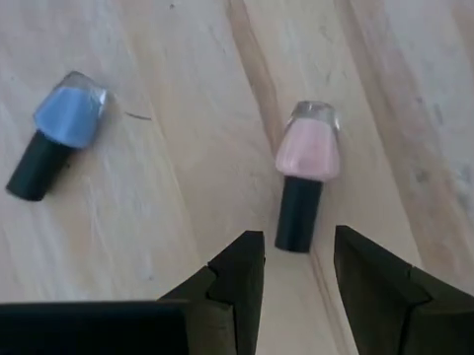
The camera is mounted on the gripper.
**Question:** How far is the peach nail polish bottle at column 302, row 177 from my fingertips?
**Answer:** 3.2 cm

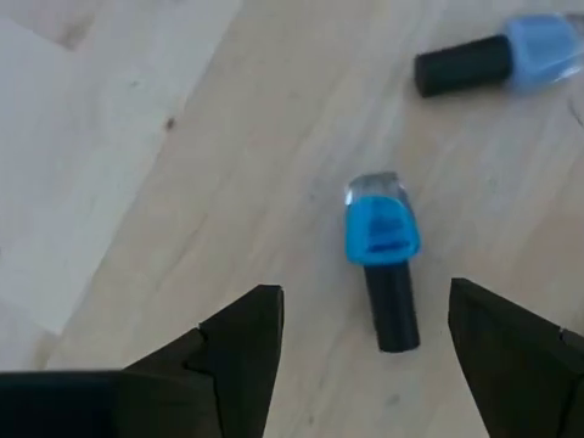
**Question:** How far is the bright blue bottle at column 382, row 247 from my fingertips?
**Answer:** 3.2 cm

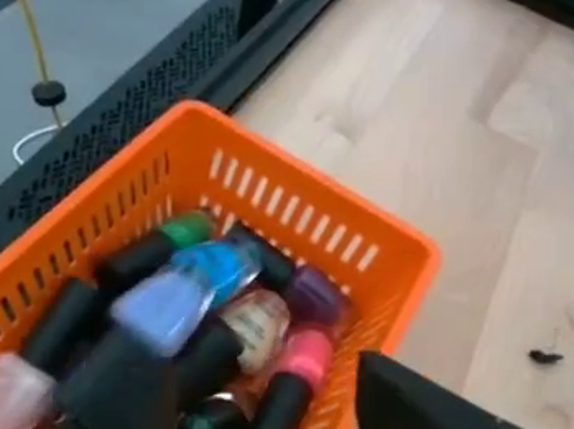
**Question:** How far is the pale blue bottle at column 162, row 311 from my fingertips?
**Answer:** 6.5 cm

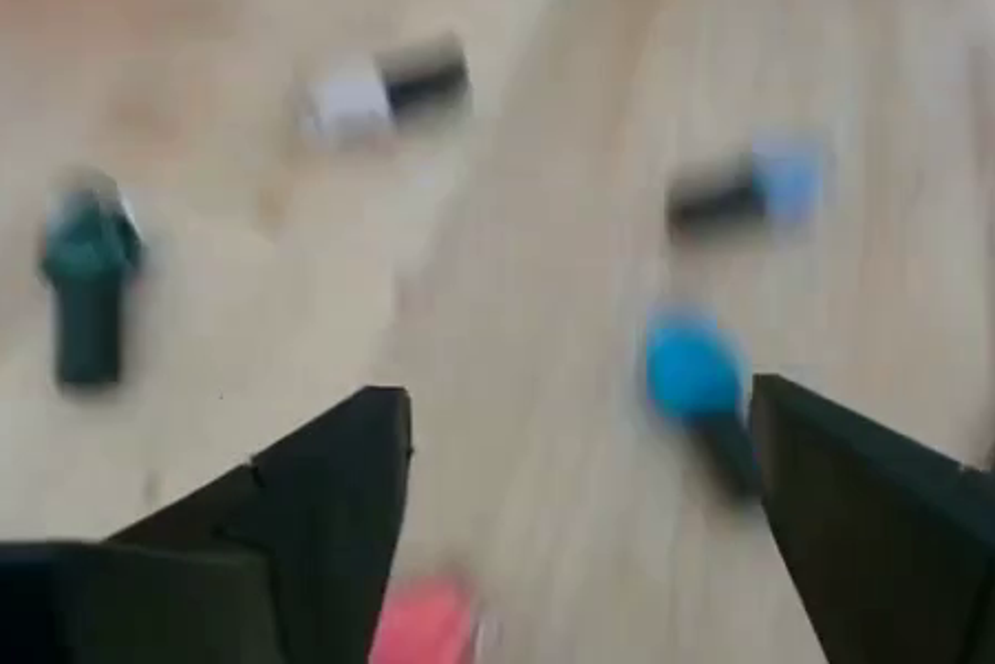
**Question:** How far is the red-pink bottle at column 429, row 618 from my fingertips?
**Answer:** 9.8 cm

